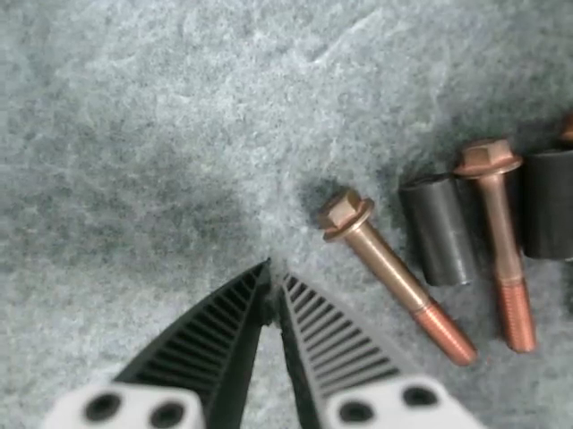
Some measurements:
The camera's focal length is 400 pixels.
> is the sleeve seen at [443, 231] further away than 31 centimetres from cam
Nope
> depth from camera for point [20, 138]
About 14.6 centimetres
> How far away from the viewer does point [271, 79] sit?
About 13.8 centimetres
> How far does the camera sit from point [132, 378]?
About 8.3 centimetres
